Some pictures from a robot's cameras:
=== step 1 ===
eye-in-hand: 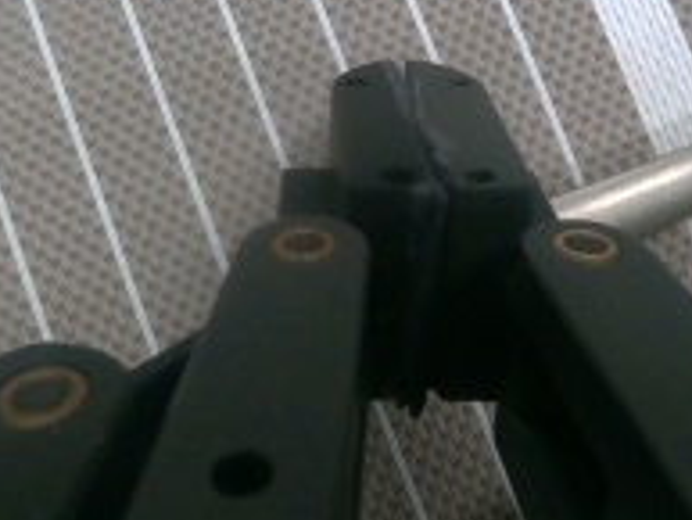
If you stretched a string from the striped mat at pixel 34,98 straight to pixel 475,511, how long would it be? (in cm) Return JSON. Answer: {"answer_cm": 7.9}
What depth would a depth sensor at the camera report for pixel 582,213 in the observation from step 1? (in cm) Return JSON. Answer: {"answer_cm": 10.2}
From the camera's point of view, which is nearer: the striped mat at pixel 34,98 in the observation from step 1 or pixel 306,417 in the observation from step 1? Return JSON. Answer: {"answer": "pixel 306,417 in the observation from step 1"}
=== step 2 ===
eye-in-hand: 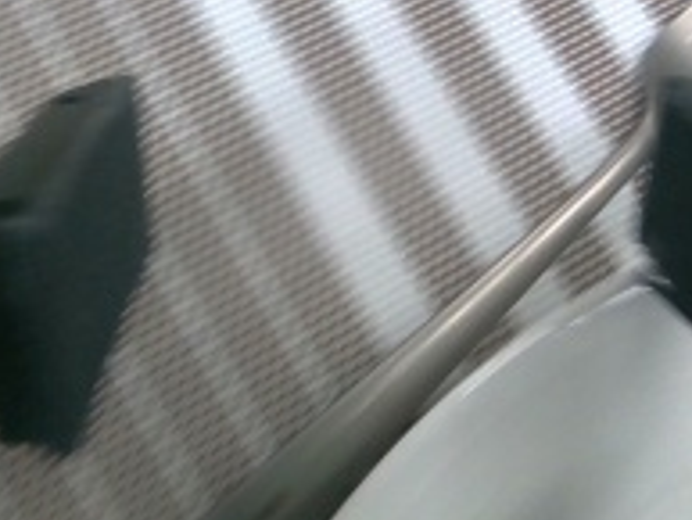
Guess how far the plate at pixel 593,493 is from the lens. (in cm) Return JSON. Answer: {"answer_cm": 12.4}
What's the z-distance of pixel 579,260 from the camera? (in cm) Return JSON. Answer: {"answer_cm": 13.5}
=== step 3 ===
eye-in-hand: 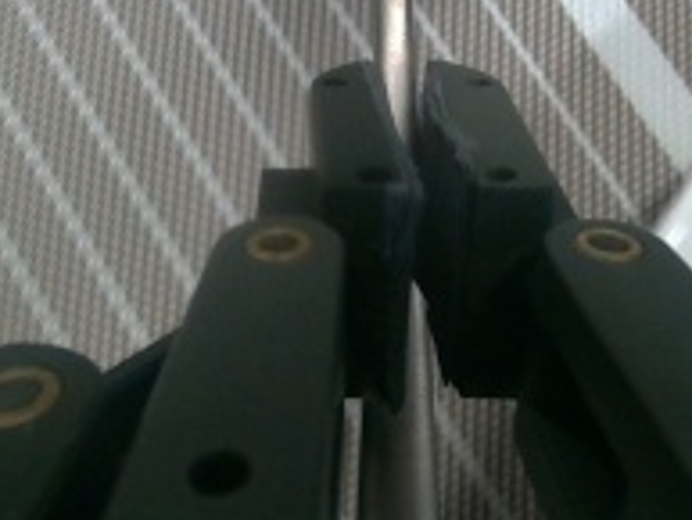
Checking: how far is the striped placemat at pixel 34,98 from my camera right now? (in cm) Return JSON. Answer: {"answer_cm": 13.7}
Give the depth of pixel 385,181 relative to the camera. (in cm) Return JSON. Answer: {"answer_cm": 8.4}
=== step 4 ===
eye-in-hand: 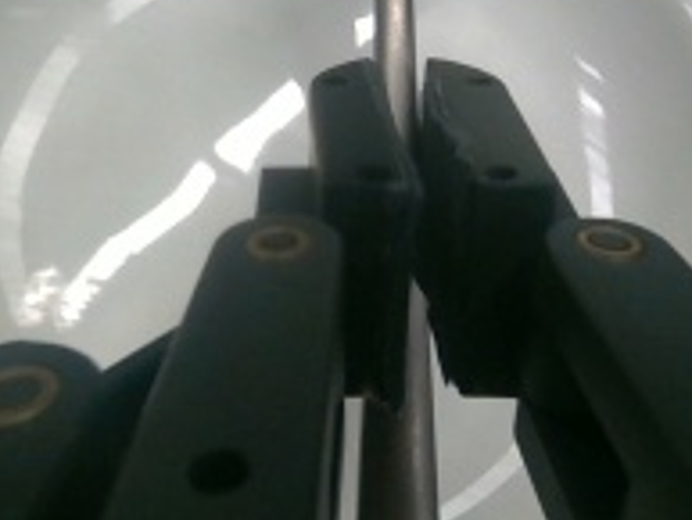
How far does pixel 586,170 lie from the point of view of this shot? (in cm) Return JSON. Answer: {"answer_cm": 15.2}
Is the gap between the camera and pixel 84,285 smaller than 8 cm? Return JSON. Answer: {"answer": false}
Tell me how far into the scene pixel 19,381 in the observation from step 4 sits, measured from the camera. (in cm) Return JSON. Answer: {"answer_cm": 6.6}
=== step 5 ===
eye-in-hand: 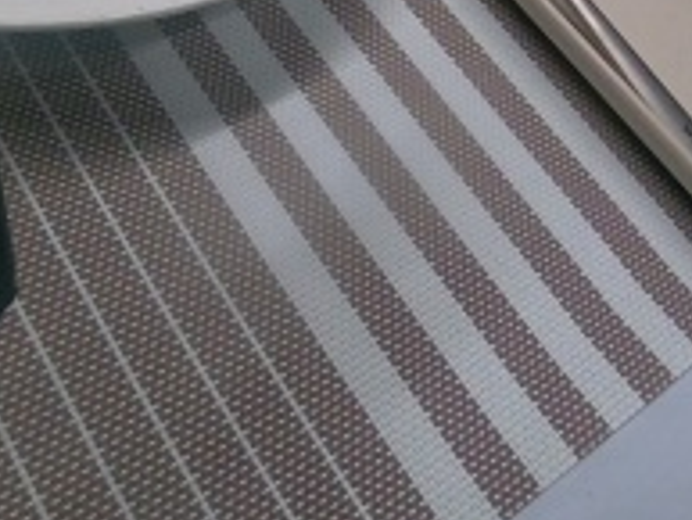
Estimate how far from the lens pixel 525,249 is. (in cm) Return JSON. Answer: {"answer_cm": 19.5}
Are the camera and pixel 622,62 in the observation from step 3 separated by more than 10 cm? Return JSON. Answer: {"answer": true}
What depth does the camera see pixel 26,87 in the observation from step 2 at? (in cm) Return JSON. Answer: {"answer_cm": 12.3}
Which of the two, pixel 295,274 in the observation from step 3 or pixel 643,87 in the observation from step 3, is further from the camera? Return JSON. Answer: {"answer": "pixel 643,87 in the observation from step 3"}
